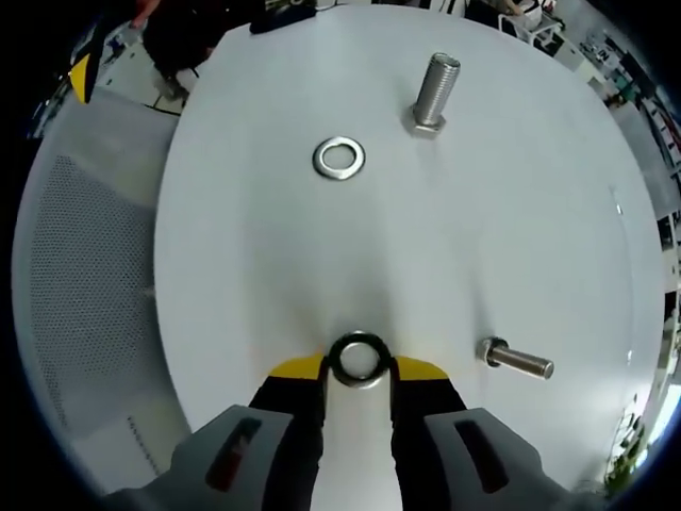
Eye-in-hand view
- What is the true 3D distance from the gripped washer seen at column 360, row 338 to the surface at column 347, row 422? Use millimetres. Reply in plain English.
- Straight line: 57 mm.
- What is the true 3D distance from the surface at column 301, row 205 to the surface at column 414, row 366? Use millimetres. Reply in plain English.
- Straight line: 110 mm.
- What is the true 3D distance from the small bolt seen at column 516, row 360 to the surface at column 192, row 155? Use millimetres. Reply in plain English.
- Straight line: 271 mm.
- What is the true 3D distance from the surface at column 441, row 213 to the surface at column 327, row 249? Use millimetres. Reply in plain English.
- Straight line: 75 mm.
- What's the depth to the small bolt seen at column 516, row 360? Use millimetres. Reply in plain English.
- 84 mm from the camera.
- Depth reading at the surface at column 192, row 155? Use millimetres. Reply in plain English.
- The depth is 146 mm.
